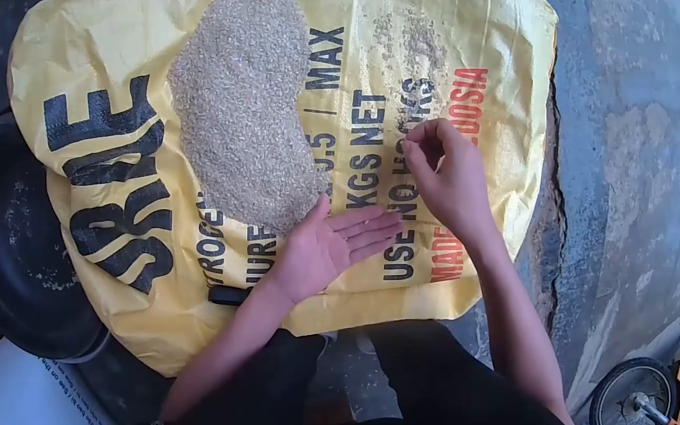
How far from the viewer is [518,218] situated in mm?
427

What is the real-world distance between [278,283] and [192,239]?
14.1 cm

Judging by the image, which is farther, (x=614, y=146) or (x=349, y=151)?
(x=614, y=146)

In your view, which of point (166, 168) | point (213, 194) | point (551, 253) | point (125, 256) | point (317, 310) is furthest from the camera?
point (551, 253)

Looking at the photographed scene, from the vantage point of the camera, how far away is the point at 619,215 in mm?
837

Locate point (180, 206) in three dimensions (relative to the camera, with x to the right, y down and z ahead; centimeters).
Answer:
(-21.5, -1.0, 39.4)

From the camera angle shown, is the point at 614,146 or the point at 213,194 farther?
the point at 614,146

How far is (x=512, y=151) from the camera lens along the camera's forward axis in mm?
387

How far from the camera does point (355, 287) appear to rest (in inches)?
17.45

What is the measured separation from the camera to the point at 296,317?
45.2cm

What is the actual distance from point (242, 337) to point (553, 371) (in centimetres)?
38.6

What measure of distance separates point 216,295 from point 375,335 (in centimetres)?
24.0

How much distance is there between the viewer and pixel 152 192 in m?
0.328

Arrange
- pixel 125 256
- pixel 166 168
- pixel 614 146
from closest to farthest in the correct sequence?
pixel 125 256, pixel 166 168, pixel 614 146

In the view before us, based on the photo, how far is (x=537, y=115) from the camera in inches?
14.43

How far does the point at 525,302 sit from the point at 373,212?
0.218m

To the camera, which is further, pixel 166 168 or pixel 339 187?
pixel 339 187

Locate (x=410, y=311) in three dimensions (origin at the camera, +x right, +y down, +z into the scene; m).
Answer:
(0.099, 0.142, 0.435)

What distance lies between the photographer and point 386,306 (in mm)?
438

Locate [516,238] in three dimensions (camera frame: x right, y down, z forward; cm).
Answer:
(26.2, 3.7, 42.7)

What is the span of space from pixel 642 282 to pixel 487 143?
1.375 metres

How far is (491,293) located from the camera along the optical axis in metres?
0.317

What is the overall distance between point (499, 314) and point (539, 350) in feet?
0.229
